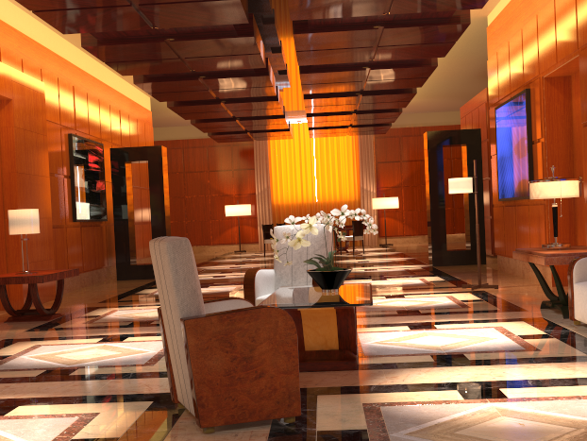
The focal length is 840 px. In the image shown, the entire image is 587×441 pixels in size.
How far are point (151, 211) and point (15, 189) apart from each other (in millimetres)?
4922

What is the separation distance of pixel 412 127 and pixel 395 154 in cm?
100

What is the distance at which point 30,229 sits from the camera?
30.7ft

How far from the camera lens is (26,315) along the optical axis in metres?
9.57

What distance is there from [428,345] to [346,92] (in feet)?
33.5

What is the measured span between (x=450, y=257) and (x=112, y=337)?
29.6 feet

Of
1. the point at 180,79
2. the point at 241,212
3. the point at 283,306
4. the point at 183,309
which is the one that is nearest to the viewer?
the point at 183,309

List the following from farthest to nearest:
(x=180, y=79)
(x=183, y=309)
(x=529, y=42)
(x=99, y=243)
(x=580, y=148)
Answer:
(x=99, y=243), (x=180, y=79), (x=529, y=42), (x=580, y=148), (x=183, y=309)

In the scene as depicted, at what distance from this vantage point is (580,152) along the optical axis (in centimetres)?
1030

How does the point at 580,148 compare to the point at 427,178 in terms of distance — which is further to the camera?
the point at 427,178

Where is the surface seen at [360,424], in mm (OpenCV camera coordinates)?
(327, 1005, 4104)

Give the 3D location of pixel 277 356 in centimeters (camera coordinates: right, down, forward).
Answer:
(-8, 67, 411)

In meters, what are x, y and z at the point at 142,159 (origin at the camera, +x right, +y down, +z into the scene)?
(-2.82, -1.15, 15.66)

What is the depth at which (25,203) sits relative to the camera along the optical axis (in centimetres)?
1112

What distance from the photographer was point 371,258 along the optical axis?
19.4 m

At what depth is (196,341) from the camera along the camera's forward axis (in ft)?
13.1

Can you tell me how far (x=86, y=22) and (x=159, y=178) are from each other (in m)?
6.61

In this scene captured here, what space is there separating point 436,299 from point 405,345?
3.31 meters

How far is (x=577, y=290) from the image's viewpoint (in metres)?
6.98

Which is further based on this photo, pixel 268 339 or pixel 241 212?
pixel 241 212

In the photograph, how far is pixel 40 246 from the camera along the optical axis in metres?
11.6

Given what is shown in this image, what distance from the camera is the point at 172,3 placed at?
28.3 feet

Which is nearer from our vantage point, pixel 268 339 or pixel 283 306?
pixel 268 339
